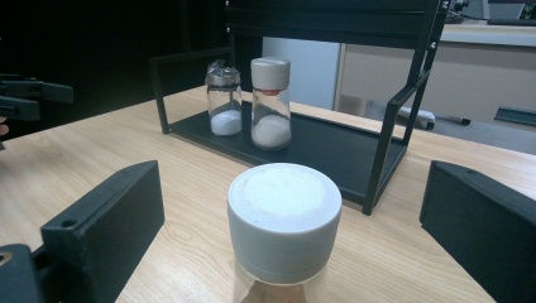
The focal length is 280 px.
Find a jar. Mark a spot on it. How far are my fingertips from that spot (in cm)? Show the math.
Where the fingertips would meet: at (289, 167), depth ≈ 11.2 cm
Jar: at (285, 221), depth ≈ 11.8 cm
Forward = object depth - fingertip depth = 11.8 - 11.2 = 0.6 cm
Right of the fingertips ≈ -0.1 cm
Down from the fingertips ≈ 2.4 cm
Total distance = √(forward² + right² + down²) = √(0.6² + (-0.1)² + 2.4²) = 2.5 cm
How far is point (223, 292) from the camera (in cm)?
25.1
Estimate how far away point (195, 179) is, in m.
0.43
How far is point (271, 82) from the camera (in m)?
0.43
